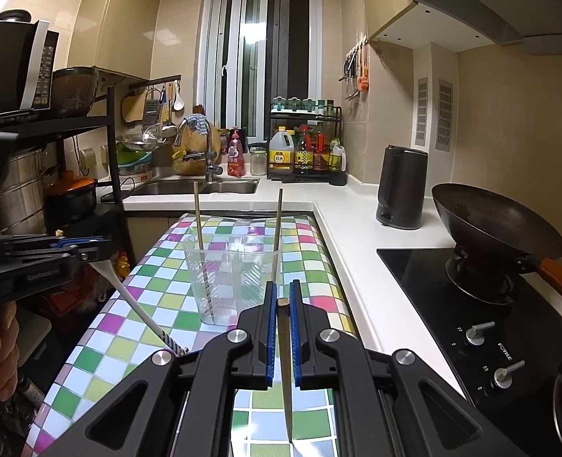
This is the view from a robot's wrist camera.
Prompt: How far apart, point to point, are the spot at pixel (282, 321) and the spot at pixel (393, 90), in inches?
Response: They're about 42.0 in apart.

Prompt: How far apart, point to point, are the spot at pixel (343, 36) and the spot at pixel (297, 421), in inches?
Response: They're about 65.5 in apart.

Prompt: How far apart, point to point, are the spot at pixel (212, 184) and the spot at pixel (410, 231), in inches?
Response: They're about 39.9 in apart.

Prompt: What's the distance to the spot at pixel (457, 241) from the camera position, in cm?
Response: 39.0 cm.

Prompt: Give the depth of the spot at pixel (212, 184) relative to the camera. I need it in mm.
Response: The spot at pixel (212, 184) sits about 1284 mm away.

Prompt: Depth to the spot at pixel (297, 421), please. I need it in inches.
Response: It's roughly 9.2 in from the lens.

